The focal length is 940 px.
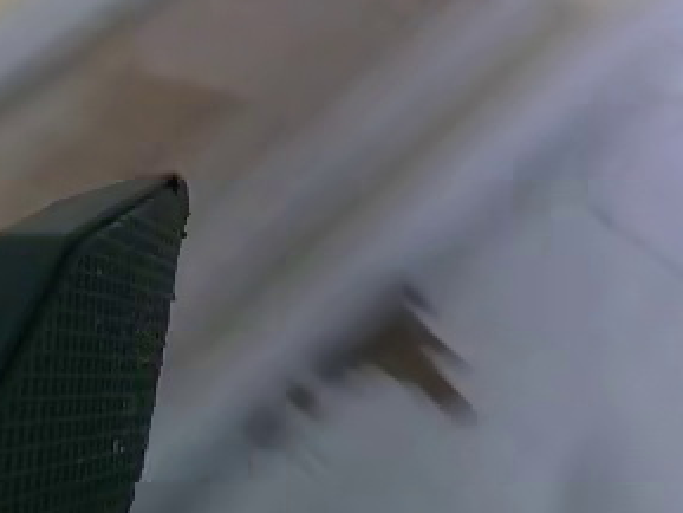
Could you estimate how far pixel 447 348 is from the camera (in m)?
0.178

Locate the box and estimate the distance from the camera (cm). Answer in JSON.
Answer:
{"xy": [133, 121], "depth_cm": 22.6}

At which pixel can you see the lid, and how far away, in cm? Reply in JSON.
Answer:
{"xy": [627, 355], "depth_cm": 17.2}

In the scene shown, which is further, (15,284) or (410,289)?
(410,289)

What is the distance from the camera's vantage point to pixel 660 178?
0.189 metres

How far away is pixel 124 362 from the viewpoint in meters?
0.086

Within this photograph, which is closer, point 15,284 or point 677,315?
point 15,284

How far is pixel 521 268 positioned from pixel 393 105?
52mm

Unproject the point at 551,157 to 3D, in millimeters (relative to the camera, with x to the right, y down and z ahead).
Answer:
(45, -21, 196)

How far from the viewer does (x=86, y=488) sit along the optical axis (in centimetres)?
7.7

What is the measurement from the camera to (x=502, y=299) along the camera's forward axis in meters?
0.181

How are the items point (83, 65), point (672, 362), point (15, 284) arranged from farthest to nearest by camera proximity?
point (83, 65) → point (672, 362) → point (15, 284)

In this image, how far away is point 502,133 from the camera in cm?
20.2

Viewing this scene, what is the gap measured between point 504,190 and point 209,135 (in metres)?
0.071

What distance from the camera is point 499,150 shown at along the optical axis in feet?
0.655

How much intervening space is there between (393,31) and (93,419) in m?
0.166

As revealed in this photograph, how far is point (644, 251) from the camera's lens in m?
0.182

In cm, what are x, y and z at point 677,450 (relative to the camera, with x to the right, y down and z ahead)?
(5.8, 3.4, 16.2)

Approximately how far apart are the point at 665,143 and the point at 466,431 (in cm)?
7.5
